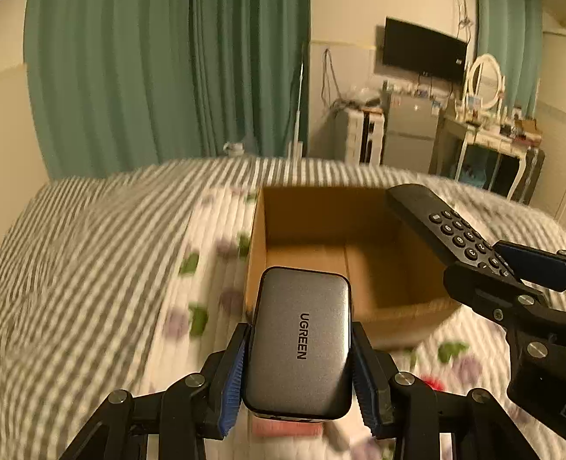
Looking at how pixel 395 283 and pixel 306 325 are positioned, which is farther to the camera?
pixel 395 283

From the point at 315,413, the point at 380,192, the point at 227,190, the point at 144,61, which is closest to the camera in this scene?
the point at 315,413

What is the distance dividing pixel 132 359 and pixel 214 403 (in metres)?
0.24

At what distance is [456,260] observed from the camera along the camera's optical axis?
4.29 inches

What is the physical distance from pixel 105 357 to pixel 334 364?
24.4cm

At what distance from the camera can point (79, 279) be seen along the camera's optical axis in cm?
26.3

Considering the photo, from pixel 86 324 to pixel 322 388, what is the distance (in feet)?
0.90

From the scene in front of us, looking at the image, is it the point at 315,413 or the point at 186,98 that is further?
the point at 186,98

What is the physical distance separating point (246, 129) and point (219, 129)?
24.0cm

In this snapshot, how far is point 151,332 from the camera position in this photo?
27.6 cm

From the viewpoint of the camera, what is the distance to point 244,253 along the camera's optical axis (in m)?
0.41

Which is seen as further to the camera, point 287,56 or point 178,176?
point 287,56

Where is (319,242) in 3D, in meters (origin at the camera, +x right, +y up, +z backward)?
(0.057, -0.019, -0.415)

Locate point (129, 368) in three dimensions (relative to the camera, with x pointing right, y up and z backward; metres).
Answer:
(-0.171, -0.144, -0.227)

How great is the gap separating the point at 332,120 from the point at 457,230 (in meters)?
2.16

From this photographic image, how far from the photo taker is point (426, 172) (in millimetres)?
1844

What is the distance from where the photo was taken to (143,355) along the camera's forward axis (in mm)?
249

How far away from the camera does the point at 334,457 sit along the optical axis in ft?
0.62

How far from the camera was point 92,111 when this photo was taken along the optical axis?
886 millimetres

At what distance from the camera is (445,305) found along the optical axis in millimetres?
212

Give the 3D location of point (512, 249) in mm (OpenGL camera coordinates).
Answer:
(128, -6, -108)

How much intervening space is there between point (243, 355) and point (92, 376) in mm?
212

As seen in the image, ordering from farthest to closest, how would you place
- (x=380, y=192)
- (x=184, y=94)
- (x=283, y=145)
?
1. (x=283, y=145)
2. (x=184, y=94)
3. (x=380, y=192)
